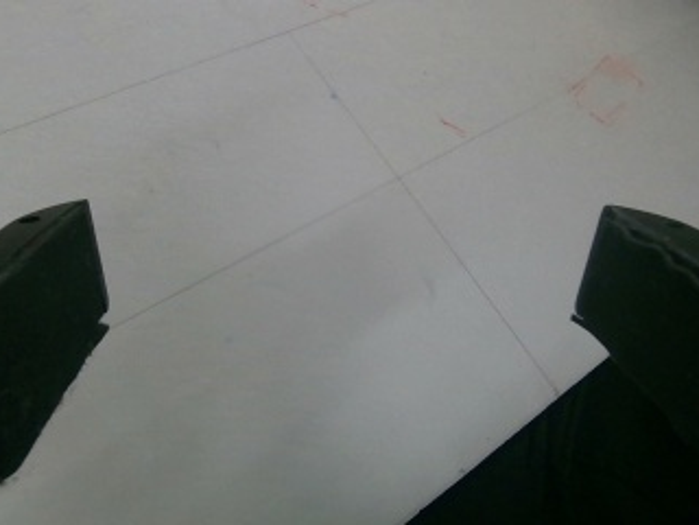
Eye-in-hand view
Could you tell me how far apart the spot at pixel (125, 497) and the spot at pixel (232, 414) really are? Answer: 1.6 inches
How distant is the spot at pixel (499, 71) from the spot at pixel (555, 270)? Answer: 4.3 inches
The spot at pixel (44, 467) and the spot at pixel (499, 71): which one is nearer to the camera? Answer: the spot at pixel (44, 467)
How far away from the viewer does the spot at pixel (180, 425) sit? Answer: 6.0 inches
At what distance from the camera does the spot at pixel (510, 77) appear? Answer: 9.7 inches
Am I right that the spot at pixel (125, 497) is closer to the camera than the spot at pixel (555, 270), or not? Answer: yes
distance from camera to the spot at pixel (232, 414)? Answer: 6.2 inches
